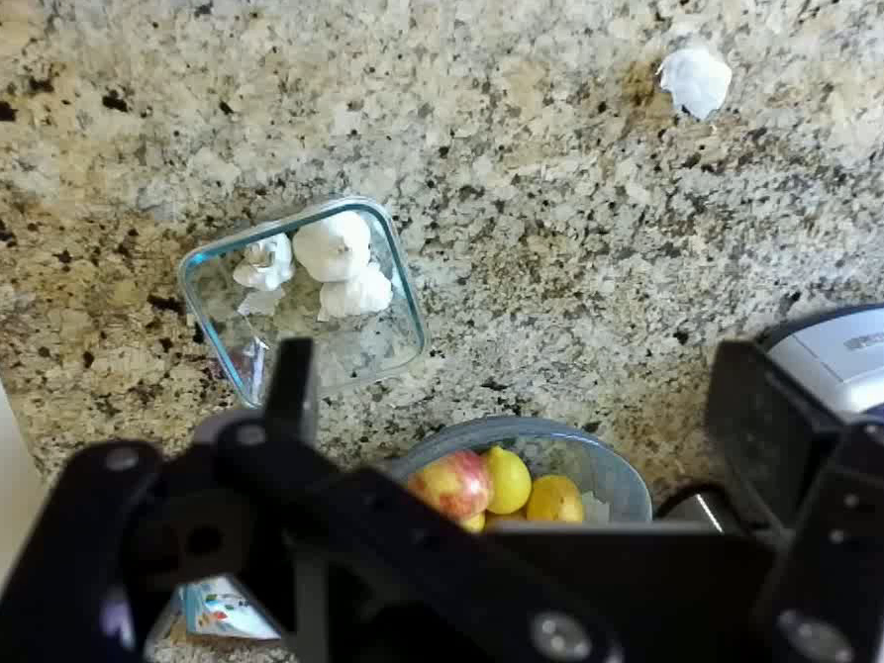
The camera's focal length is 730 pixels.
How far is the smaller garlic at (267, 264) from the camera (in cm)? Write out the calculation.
True size: about 5.1 cm
Edges: (232, 277), (291, 256)
Apparent size = sqrt((291 - 232)^2 + (277 - 256)^2) = 63 px
Distance from the camera = focal length * true size / apparent size = 730 * 5.1 / 63 = 59.1 cm
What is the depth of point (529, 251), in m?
0.630
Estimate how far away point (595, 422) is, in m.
0.753
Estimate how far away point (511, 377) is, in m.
0.706
